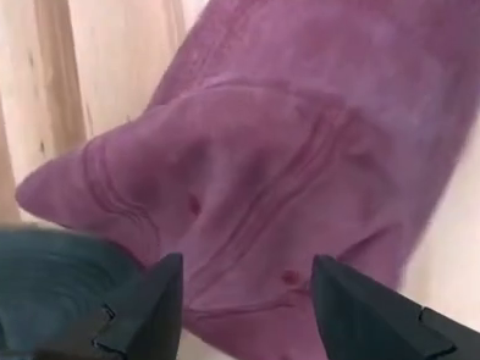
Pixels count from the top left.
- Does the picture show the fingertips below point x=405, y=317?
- No.
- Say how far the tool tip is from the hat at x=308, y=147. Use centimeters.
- 6.4 centimeters.
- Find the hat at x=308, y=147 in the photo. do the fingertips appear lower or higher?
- Lower.
